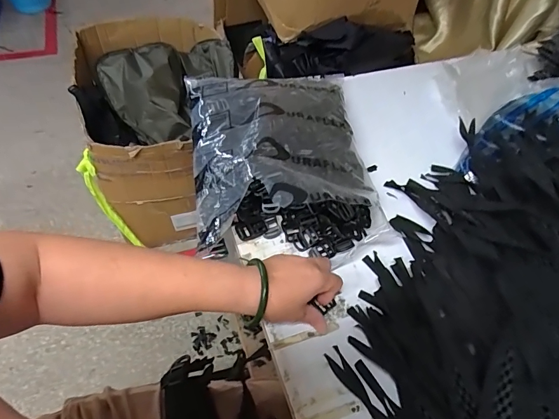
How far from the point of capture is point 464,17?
1.04 m

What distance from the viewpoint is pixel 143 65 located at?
1071mm

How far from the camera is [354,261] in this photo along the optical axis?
52.6 cm

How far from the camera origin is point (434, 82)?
2.530 feet

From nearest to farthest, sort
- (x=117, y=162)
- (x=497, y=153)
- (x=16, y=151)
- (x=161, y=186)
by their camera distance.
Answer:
(x=497, y=153)
(x=117, y=162)
(x=161, y=186)
(x=16, y=151)

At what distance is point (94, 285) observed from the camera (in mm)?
339

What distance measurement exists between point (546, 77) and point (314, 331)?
2.216ft

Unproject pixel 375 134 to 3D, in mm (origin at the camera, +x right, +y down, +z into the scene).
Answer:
(170, -132, 675)

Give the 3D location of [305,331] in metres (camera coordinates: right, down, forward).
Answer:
(0.032, 0.149, 0.466)

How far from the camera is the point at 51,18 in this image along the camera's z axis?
6.583ft

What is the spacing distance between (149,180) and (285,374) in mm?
745

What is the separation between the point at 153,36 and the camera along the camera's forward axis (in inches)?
49.17

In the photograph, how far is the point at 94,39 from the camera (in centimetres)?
119.4

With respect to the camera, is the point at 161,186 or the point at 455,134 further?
the point at 161,186

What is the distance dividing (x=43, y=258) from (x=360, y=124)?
1.743ft

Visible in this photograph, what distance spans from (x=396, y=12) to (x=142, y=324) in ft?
3.80

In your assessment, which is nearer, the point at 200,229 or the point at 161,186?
the point at 200,229

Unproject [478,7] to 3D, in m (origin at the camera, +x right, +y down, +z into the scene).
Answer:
(0.526, -0.536, 1.011)

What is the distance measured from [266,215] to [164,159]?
0.52 m

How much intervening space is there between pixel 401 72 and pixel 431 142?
0.667 feet

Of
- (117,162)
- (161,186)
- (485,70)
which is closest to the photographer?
(485,70)

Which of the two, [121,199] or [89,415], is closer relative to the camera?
[89,415]

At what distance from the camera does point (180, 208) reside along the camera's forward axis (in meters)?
1.16
